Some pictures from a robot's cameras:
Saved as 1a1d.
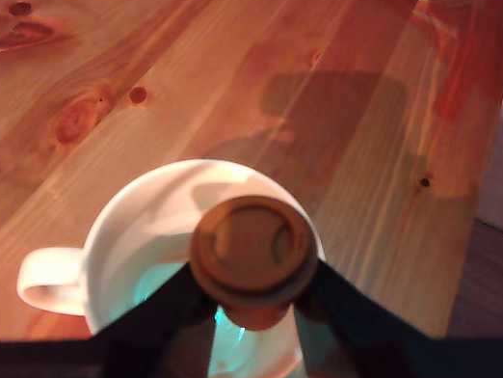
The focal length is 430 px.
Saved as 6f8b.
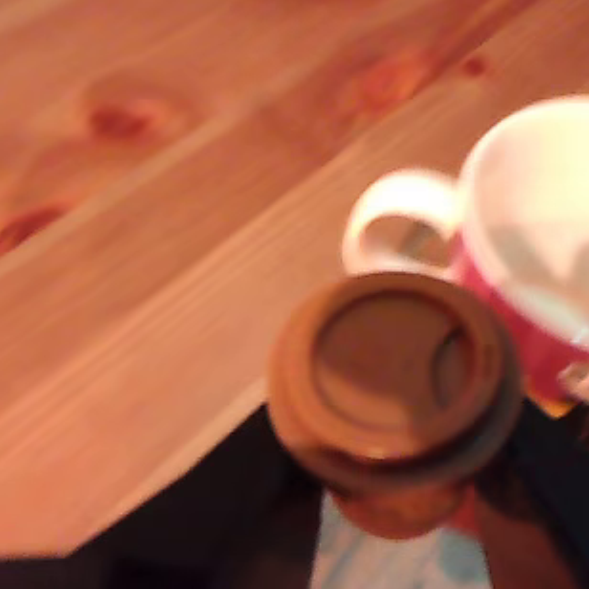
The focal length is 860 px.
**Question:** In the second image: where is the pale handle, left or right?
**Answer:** right

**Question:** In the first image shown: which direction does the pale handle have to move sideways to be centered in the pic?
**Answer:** right

